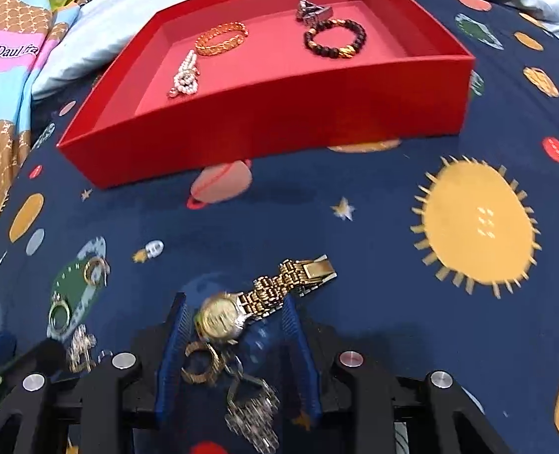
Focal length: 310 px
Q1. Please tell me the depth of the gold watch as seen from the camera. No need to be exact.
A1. Depth: 13 cm.

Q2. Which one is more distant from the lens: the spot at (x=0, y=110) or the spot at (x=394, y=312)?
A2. Farther: the spot at (x=0, y=110)

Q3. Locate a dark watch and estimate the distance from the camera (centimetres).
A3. I can't answer that: there isn't a dark watch in the photo.

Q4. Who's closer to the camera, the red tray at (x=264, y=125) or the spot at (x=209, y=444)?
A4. The spot at (x=209, y=444).

